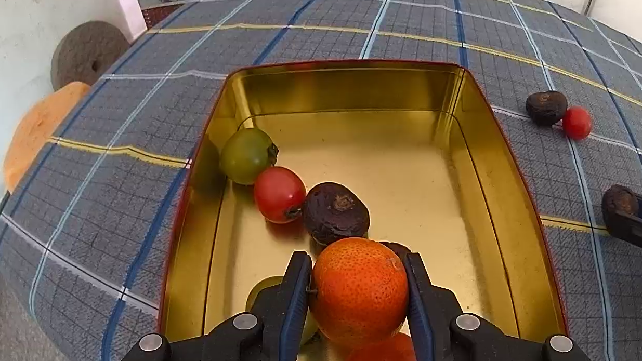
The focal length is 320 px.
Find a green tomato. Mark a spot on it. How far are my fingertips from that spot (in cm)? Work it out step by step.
Where the fingertips would meet: at (353, 260), depth ~ 13.1 cm
Green tomato: at (247, 156), depth ~ 18.6 cm
Forward = object depth - fingertip depth = 18.6 - 13.1 = 5.5 cm
Right of the fingertips ~ -6.4 cm
Down from the fingertips ~ -4.8 cm
Total distance = sqrt(forward**2 + right**2 + down**2) = sqrt(5.5**2 + (-6.4)**2 + (-4.8)**2) = 9.7 cm
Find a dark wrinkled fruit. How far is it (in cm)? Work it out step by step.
Location: (336, 213)
Edge pixels: (303, 220), (364, 204)
Span in the image = sqrt((364 - 303)**2 + (220 - 204)**2) = 63 px
Actual span ~ 3.5 cm
Distance = focal length * actual span / span in the image = 320 * 3.5 / 63 = 17.8 cm
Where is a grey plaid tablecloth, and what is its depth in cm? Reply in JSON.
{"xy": [332, 8], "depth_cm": 38.0}
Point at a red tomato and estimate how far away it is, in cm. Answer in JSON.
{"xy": [279, 194], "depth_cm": 17.2}
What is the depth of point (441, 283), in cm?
17.0
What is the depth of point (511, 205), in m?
0.164
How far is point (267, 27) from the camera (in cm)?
34.7
